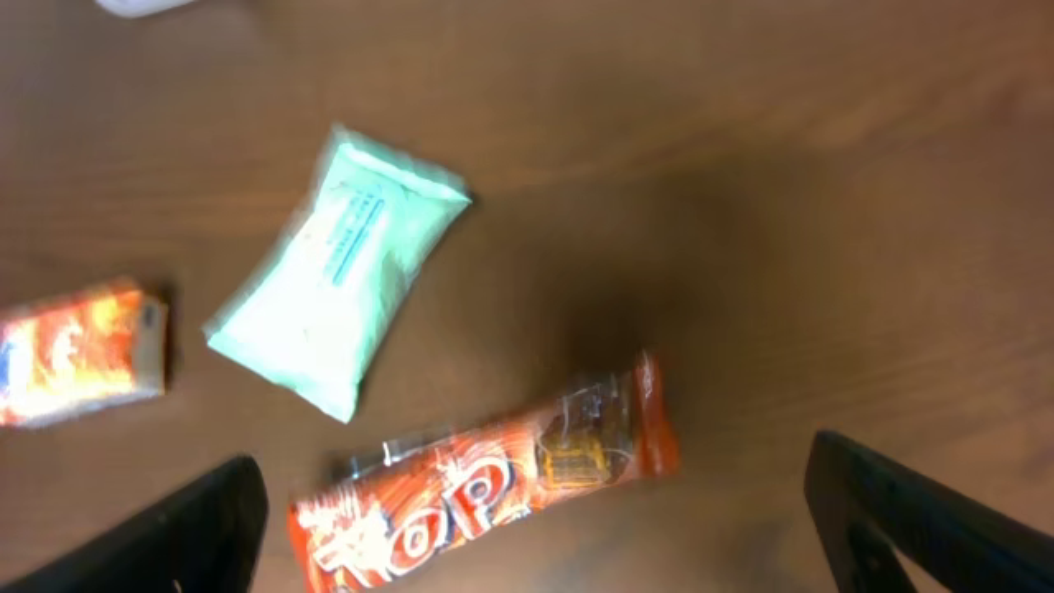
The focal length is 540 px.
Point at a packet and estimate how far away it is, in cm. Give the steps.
Location: (452, 486)
Endpoints: (294, 548), (663, 405)
Size in pixels = √((663 − 294)² + (548 − 405)²) = 396 px
True size ≈ 16.8 cm
Depth = focal length × true size / size in pixels = 540 × 16.8 / 396 = 22.9 cm
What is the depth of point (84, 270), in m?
0.306
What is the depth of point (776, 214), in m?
0.277
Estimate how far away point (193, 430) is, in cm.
26.7
